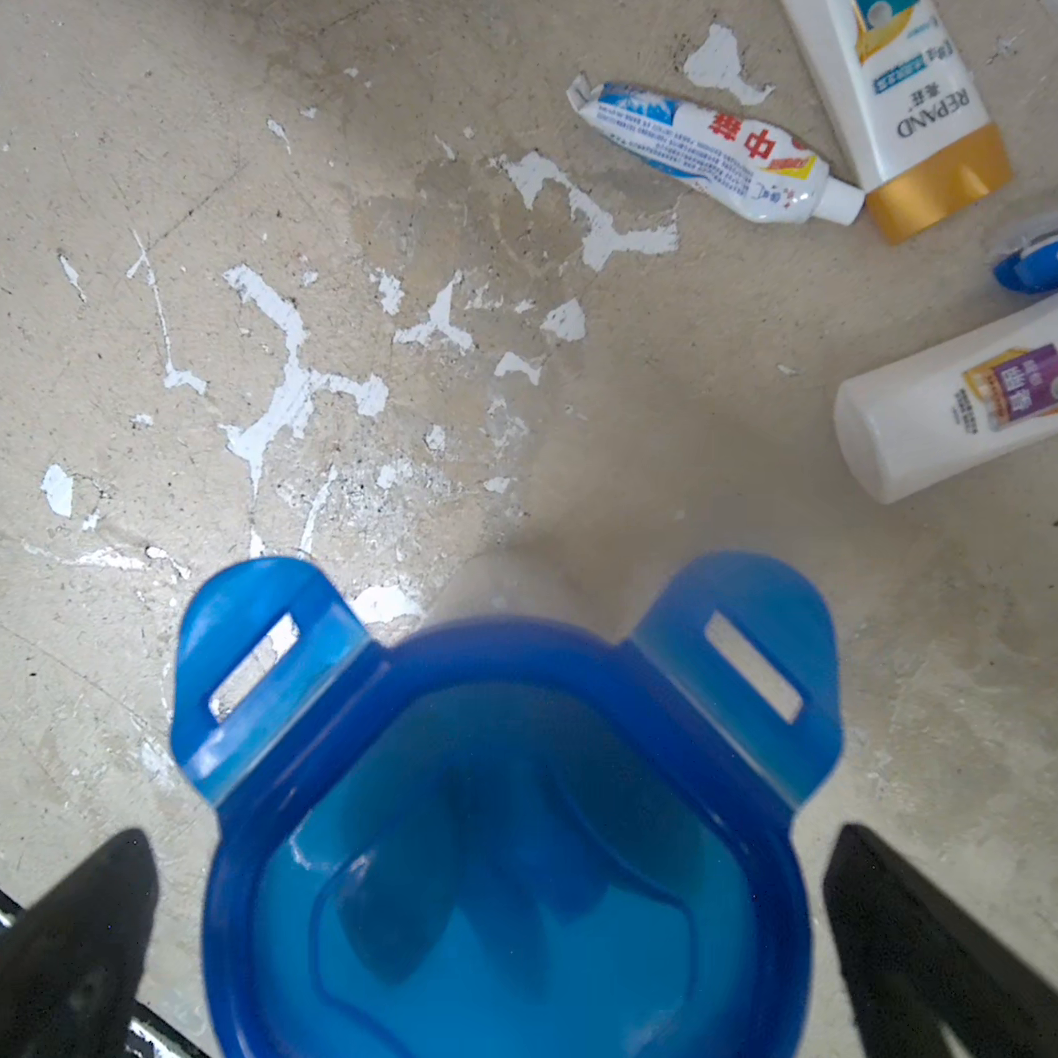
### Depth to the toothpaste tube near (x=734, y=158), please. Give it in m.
0.221 m

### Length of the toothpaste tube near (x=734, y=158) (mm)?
92 mm

